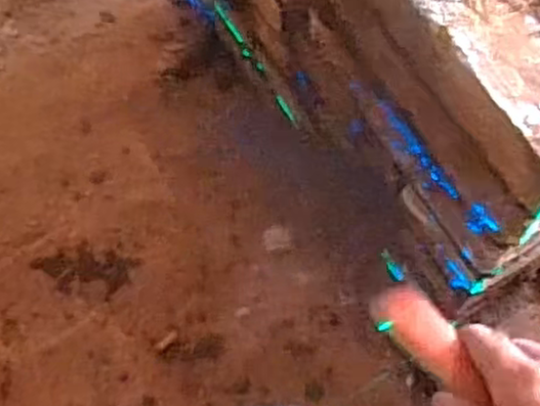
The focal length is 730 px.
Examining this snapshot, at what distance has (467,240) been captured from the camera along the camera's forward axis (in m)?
0.49

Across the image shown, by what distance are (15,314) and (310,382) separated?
0.34 meters

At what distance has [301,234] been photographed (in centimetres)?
83.2

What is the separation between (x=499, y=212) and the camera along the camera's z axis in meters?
0.42

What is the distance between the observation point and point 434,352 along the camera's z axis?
431 millimetres

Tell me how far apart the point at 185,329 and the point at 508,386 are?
1.621 feet

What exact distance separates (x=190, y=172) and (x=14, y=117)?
23.3 centimetres

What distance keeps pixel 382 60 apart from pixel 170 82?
514 mm

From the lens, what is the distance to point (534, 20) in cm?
37.5

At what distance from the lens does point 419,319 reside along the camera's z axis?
0.44 m

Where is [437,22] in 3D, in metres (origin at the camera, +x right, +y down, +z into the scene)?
(0.089, -0.095, 0.378)

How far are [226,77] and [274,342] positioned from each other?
339 millimetres

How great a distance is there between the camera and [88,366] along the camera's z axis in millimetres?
812

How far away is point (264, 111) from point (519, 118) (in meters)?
0.57

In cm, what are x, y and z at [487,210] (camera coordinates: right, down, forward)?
(13.0, 0.4, 43.0)

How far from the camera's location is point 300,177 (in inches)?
33.65

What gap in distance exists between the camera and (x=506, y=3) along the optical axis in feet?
1.25

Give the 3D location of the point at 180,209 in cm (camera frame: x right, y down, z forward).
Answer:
(-10.4, 0.7, 86.8)
